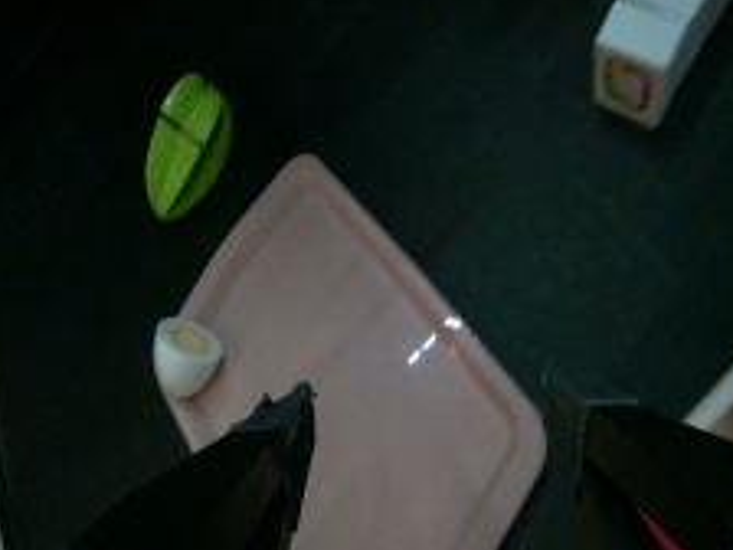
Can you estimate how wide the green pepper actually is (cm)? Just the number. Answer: 4.7
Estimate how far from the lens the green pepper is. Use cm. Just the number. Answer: 35.1
